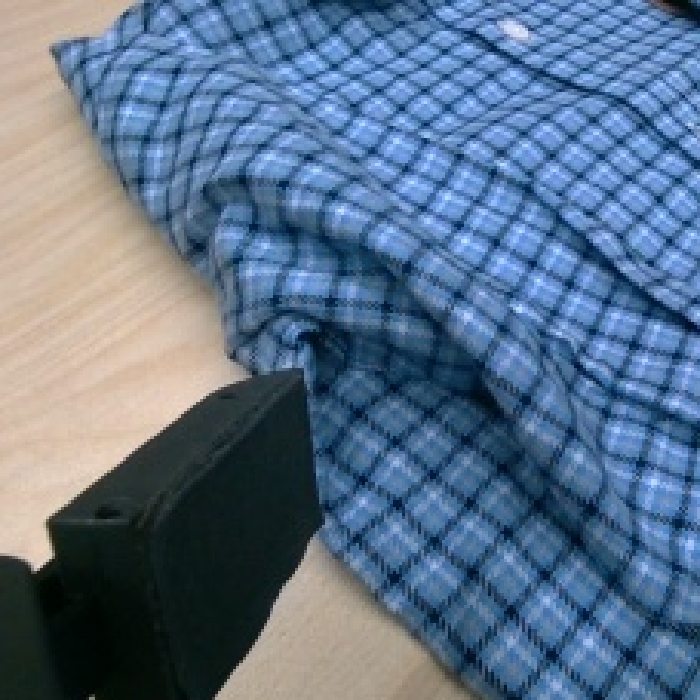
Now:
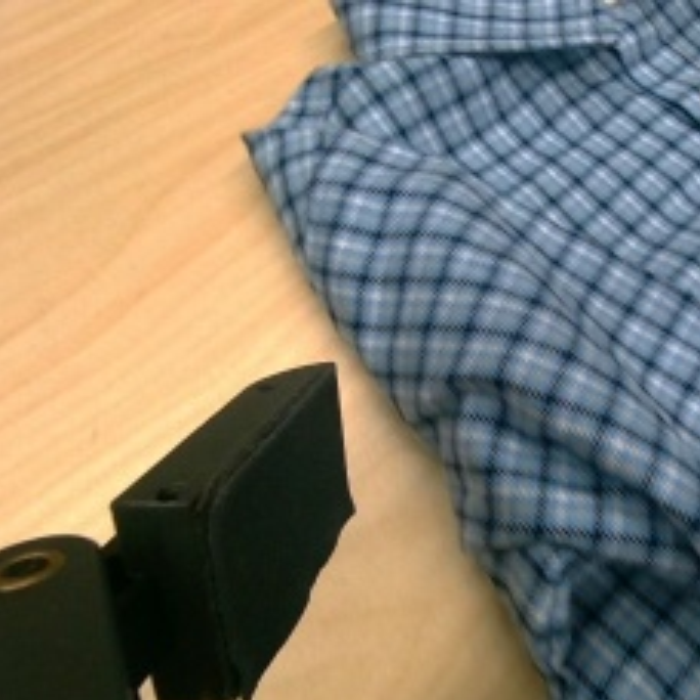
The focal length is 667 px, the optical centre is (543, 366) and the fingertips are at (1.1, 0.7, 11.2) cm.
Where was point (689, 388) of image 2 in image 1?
[459, 226]
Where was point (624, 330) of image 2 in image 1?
[400, 183]
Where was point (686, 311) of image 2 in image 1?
[459, 168]
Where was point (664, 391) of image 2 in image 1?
[435, 228]
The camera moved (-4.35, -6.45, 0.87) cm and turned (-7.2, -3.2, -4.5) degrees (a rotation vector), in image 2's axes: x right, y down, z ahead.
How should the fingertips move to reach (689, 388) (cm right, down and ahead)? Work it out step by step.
Same point in image 1: (459, 226)
Lens distortion: small
With the camera's turn undone = (459, 226) rotated by (7.2, 3.2, 4.5) degrees = (509, 132)
Parallax in y = 132 - 388 = -256 px
Pixels from centre = 132 - 366 = -234 px
Depth = (focal length · move down - pixels from centre · move ahead) / parallax = (667 · (-6.45) - (-234) · 0.87) / (-256) = (-4302.15 - (-203.58)) / (-256) = -4098.57 / (-256) = 16.0 cm
Right of the camera = (x - centre x) · depth / focal length = (689 - 543) · 16.0 / 667 = 3.5 cm
Down from the camera = (y - centre y) · depth / focal length = (388 - 366) · 16.0 / 667 = 0.5 cm
Offset = (right, down, depth) - fingertips = (3.5, 0.5, 16.0) - (1.1, 0.7, 11.2) = (2.4, -0.2, 4.8) cm
Between the fingers? no
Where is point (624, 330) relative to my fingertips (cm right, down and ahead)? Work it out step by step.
Same point in image 1: (400, 183)
Lens distortion: small
With the camera's turn undone = (400, 183) rotated by (7.2, 3.2, 4.5) degrees = (452, 82)
Parallax in y = 82 - 330 = -248 px
Pixels from centre = 82 - 366 = -284 px
Depth = (focal length · move down - pixels from centre · move ahead) / parallax = (667 · (-6.45) - (-284) · 0.87) / (-248) = (-4302.15 - (-247.08)) / (-248) = -4055.07 / (-248) = 16.4 cm
Right of the camera = (x - centre x) · depth / focal length = (624 - 543) · 16.4 / 667 = 2.0 cm
Down from the camera = (y - centre y) · depth / focal length = (330 - 366) · 16.4 / 667 = -0.9 cm
Offset = (right, down, depth) - fingertips = (2.0, -0.9, 16.4) - (1.1, 0.7, 11.2) = (0.9, -1.6, 5.2) cm
Between the fingers? no
